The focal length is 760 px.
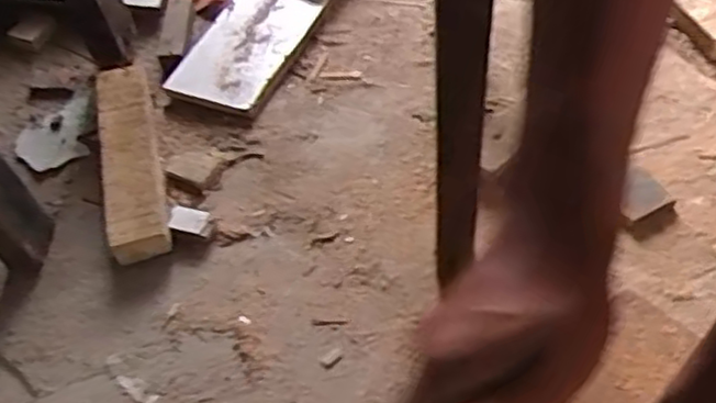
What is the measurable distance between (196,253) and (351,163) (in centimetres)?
19.8

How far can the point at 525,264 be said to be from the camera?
30.3 centimetres

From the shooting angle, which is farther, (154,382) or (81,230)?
(81,230)

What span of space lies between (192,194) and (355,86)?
0.761 ft

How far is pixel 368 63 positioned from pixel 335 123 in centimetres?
10.9

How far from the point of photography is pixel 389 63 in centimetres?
96.0

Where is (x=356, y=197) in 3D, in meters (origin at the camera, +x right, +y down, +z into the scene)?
(0.000, -0.004, 0.824)

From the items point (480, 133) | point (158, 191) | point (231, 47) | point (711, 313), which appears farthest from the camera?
point (231, 47)

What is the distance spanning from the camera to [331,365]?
0.698 meters

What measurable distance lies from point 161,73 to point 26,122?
0.553 ft

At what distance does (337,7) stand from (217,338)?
1.652ft

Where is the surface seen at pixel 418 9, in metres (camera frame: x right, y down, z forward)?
(0.082, -0.251, 1.013)

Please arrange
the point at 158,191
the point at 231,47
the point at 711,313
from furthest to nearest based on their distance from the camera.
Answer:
1. the point at 231,47
2. the point at 158,191
3. the point at 711,313

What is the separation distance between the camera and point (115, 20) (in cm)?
94.9

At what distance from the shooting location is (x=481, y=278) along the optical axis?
30.8 centimetres

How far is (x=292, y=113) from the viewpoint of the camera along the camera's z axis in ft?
3.002

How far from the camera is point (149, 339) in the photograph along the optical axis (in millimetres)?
735

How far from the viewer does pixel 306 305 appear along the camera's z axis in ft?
2.429

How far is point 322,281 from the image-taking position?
75.9 cm

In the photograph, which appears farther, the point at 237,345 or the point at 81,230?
the point at 81,230

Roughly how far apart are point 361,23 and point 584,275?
759mm

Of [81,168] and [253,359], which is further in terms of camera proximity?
[81,168]

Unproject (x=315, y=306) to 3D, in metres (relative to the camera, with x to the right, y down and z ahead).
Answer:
(-0.040, 0.104, 0.740)
